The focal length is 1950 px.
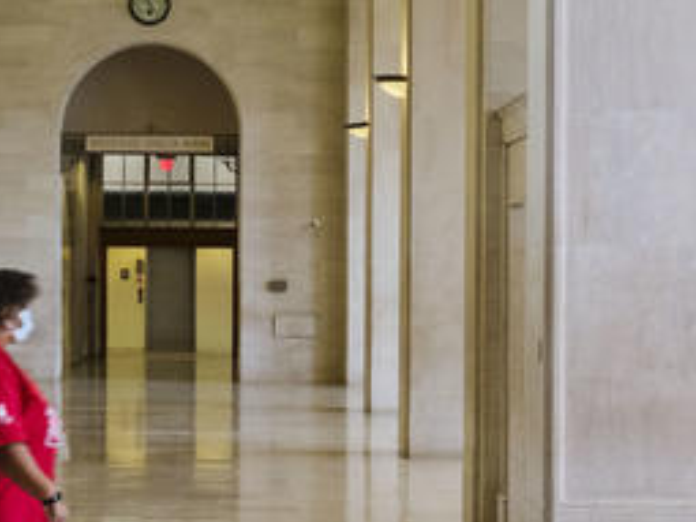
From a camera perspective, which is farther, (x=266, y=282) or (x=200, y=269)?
(x=200, y=269)

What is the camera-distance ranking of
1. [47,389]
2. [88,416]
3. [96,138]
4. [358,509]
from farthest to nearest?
[96,138] → [47,389] → [88,416] → [358,509]

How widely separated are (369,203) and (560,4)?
11.8m

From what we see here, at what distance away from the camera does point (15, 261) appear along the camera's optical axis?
25645 millimetres

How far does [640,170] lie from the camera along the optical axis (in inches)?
312

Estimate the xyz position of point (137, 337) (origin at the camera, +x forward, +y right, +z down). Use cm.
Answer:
(3094, -332, 120)

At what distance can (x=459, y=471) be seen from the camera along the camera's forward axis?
13845mm

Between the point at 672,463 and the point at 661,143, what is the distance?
130 cm

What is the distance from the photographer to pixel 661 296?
7949 millimetres

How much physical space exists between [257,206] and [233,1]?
2721 millimetres

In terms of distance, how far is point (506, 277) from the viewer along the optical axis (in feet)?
33.6

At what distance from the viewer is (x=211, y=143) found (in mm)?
27168

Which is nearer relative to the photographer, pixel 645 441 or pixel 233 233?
pixel 645 441

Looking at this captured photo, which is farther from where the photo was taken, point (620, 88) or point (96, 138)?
point (96, 138)

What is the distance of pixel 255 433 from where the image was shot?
17.2m

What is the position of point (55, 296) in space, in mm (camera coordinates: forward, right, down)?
(25550, -3821, 460)

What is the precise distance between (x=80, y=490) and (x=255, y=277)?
41.9 feet

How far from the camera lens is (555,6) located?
25.9ft

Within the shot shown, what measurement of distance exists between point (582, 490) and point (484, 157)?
276 centimetres

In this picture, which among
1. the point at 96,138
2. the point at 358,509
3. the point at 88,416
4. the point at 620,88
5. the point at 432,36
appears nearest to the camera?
the point at 620,88

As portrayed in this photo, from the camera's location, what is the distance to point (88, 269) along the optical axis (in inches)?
1132

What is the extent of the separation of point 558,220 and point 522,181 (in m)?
1.75

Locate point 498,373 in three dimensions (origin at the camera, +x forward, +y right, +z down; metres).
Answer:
(10.38, 0.80, 0.59)
